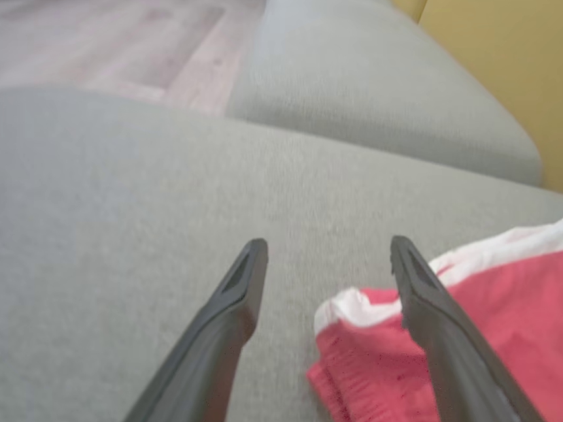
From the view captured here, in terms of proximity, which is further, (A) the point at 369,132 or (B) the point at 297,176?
(A) the point at 369,132

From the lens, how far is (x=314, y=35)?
61.8 cm

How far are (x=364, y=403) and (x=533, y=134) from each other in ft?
2.370

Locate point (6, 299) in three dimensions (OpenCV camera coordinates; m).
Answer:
(-0.121, 0.039, 0.152)

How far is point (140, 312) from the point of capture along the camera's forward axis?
0.505 ft

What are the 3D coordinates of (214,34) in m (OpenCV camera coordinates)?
(-0.319, -0.859, 1.615)

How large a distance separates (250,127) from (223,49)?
53.56 inches

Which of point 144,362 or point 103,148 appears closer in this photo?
point 144,362

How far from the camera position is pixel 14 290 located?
0.512 feet

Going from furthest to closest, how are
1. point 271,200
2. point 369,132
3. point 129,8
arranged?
1. point 129,8
2. point 369,132
3. point 271,200

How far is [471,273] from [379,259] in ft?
0.178

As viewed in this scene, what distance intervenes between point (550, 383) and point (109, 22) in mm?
1785

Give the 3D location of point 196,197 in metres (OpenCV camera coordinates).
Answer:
(-0.054, -0.009, 0.217)

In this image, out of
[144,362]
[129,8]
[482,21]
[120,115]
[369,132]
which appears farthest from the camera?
[129,8]

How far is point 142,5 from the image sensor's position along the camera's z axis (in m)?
1.708

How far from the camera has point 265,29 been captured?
68.4 cm

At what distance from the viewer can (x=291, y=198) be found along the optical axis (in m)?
0.230

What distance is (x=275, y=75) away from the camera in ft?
1.607

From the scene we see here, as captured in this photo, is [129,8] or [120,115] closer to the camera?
[120,115]

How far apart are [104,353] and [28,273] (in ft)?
0.196

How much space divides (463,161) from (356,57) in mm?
260

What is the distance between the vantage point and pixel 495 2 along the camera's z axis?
2.576ft

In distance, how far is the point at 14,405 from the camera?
12.3cm
